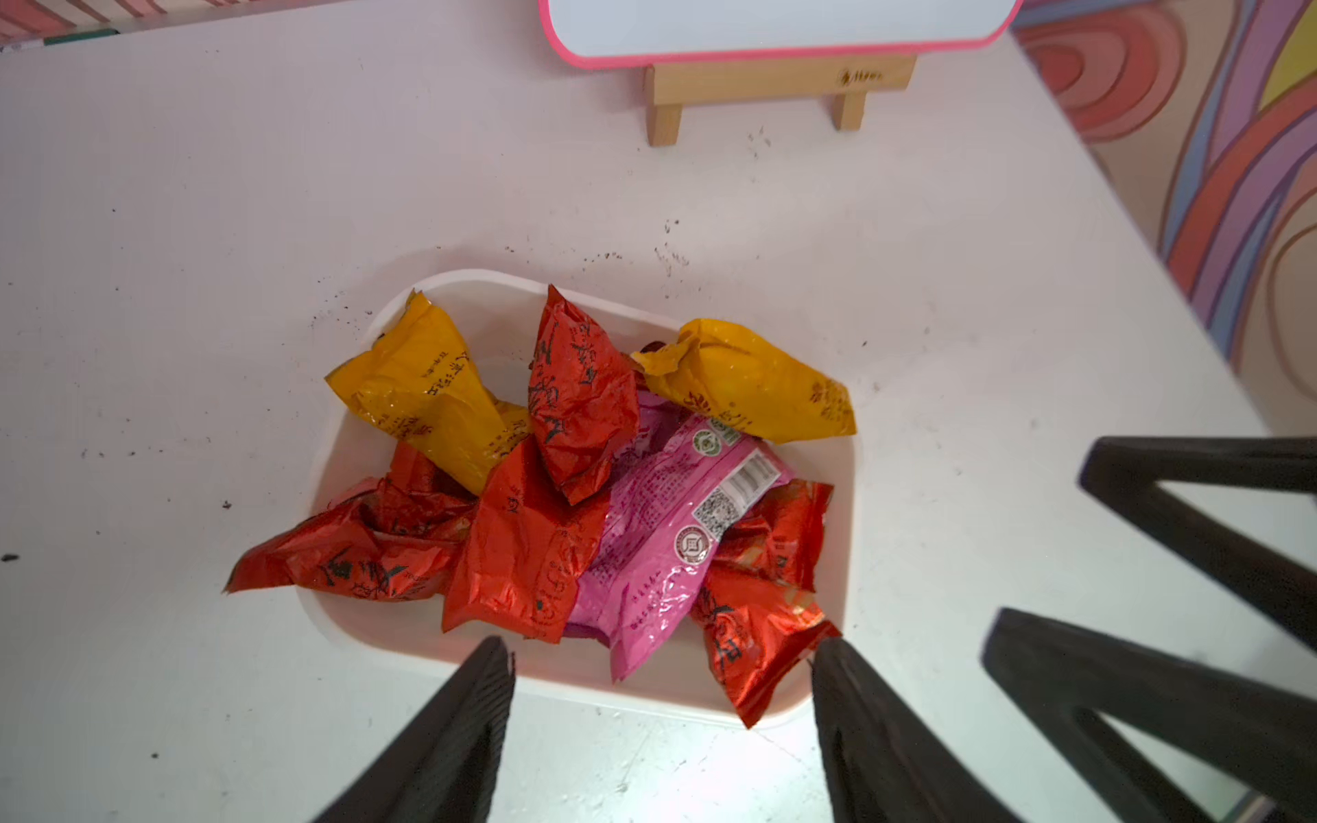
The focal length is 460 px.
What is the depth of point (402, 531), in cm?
20.1
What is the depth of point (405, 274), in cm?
28.2
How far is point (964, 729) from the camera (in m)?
0.275
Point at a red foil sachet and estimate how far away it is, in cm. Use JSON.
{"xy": [583, 404], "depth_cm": 19.5}
